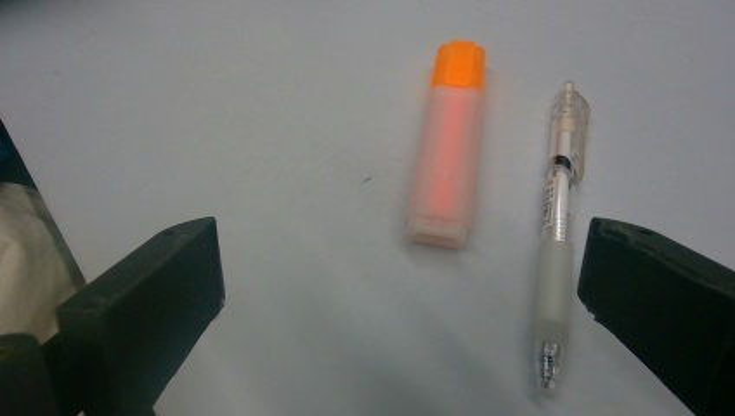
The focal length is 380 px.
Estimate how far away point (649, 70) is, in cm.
19.8
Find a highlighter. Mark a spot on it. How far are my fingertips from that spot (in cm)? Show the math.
Where the fingertips would meet: at (396, 229), depth ≈ 11.2 cm
Highlighter: at (446, 165), depth ≈ 15.6 cm
Forward = object depth − fingertip depth = 15.6 − 11.2 = 4.4 cm
Right of the fingertips ≈ 2.4 cm
Down from the fingertips ≈ -2.4 cm
Straight-line distance = √(forward² + right² + down²) = √(4.4² + 2.4² + (-2.4)²) = 5.6 cm
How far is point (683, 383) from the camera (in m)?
0.069
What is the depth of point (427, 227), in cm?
14.8
